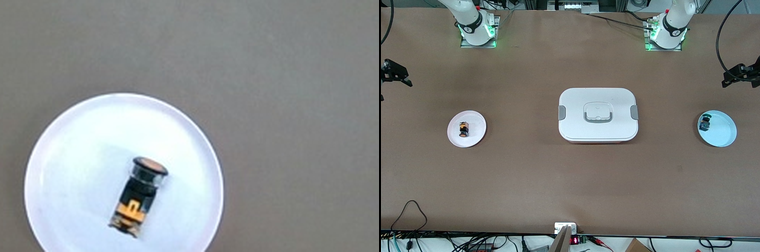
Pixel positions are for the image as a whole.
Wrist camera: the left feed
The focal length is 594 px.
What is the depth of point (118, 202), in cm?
56.7
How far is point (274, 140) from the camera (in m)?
0.550
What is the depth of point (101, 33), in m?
0.550
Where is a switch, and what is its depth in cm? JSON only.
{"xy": [140, 194], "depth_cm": 53.0}
